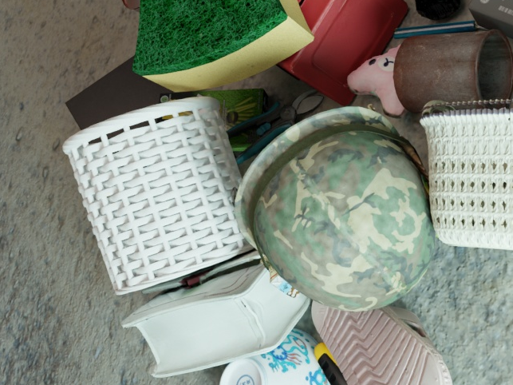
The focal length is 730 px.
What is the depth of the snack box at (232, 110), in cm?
99.5
